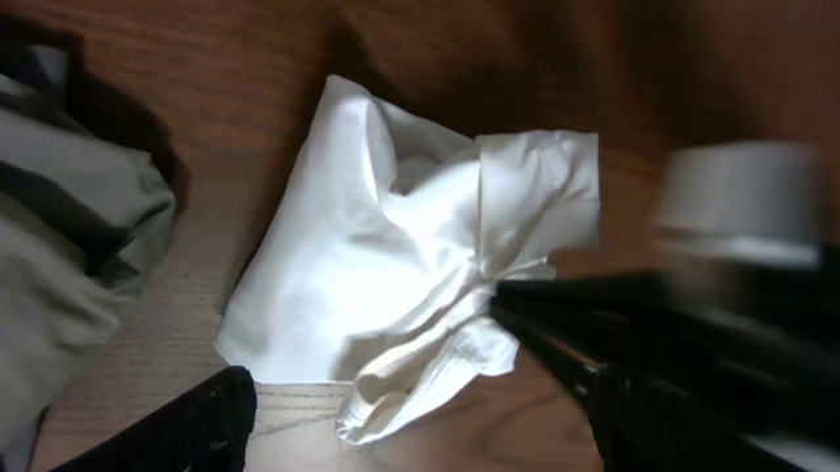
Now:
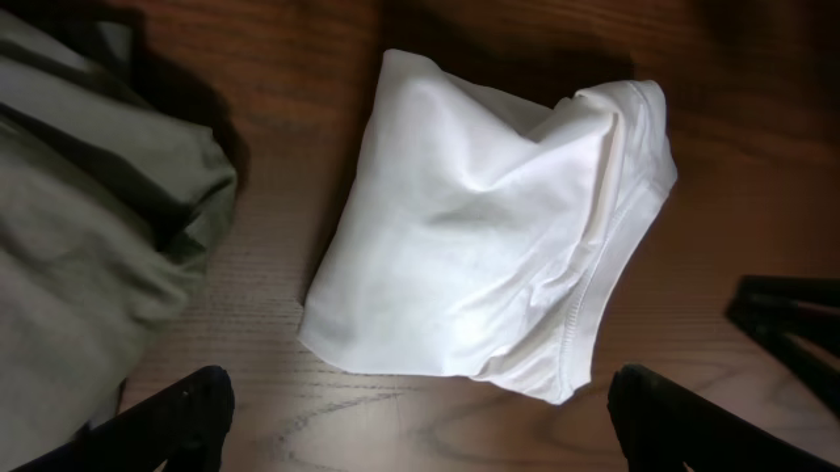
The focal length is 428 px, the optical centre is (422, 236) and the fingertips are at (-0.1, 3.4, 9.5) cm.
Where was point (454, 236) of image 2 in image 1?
[370, 256]
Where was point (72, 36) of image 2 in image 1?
[4, 60]
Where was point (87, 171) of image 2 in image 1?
[13, 195]
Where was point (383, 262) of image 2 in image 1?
[301, 275]
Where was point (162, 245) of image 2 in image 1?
[92, 269]
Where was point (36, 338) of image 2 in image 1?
out of view
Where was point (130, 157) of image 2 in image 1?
[62, 181]
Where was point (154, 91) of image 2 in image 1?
[90, 114]
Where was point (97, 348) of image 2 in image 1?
[17, 376]
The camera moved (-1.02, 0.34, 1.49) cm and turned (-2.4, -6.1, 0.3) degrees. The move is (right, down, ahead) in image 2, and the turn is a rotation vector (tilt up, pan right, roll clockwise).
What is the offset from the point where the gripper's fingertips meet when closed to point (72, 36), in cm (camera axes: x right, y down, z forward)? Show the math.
In image 1: (4, 60)
Lens distortion: small, but the shift is too small to rely on once the turn is undone
Depth by eye ≈ 20.2 cm
Right of the camera ≈ -16.7 cm
Down from the camera ≈ -9.6 cm
Offset = (right, down, depth) - fingertips = (-16.7, -9.6, 20.2) - (-0.1, 3.4, 9.5) = (-16.6, -13.0, 10.7) cm
Would closing now pinch that exact spot? no
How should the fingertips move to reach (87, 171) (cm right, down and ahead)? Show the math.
In image 1: (13, 195)
Lens distortion: small
Without the rotation = (13, 195) rotated by (2.4, 6.1, -0.3) degrees = (91, 183)
Disparity in y = 183 - 171 = 12 px
Pixels from centre = 183 - 236 = -53 px
Depth = (focal length × move down - pixels from centre × move ahead) / disparity = (428 × 0.34 - (-53) × 1.49) / 12 = (145.52 - (-78.97)) / 12 = 224.49 / 12 = 18.7 cm
Right of the camera ≈ -14.9 cm
Down from the camera ≈ -2.9 cm
Offset = (right, down, depth) - fingertips = (-14.9, -2.9, 18.7) - (-0.1, 3.4, 9.5) = (-14.8, -6.3, 9.2) cm
Would closing now pinch that exact spot? no
